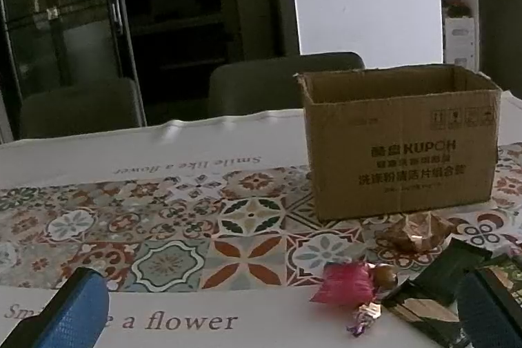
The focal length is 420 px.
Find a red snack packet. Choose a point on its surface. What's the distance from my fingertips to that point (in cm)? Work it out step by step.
Where the fingertips would meet: at (281, 261), depth: about 13.1 cm
Red snack packet: at (347, 284), depth: about 36.9 cm
Forward = object depth - fingertip depth = 36.9 - 13.1 = 23.8 cm
Right of the fingertips: about 5.9 cm
Down from the fingertips: about 8.7 cm
Straight-line distance = sqrt(forward^2 + right^2 + down^2) = sqrt(23.8^2 + 5.9^2 + 8.7^2) = 26.0 cm
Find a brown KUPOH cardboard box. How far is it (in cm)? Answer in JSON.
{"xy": [396, 137], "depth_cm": 46.2}
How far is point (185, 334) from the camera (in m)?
0.358
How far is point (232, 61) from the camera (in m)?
1.854
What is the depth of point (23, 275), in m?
0.449
